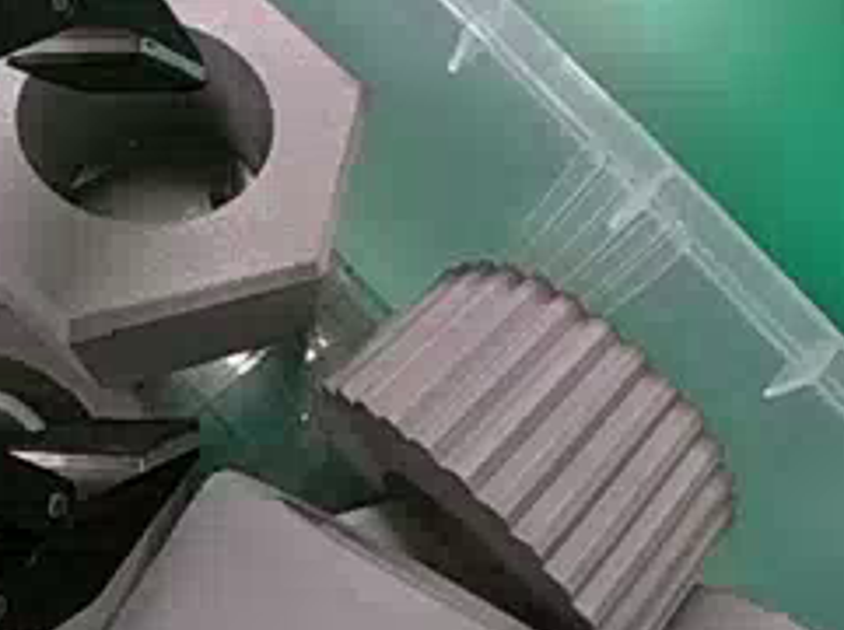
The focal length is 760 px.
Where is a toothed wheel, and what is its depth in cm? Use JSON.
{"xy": [499, 404], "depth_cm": 15.7}
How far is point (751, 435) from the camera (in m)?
0.167
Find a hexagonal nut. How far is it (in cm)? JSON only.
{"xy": [162, 295], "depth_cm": 14.7}
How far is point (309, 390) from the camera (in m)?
0.247
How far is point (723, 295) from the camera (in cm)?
15.0
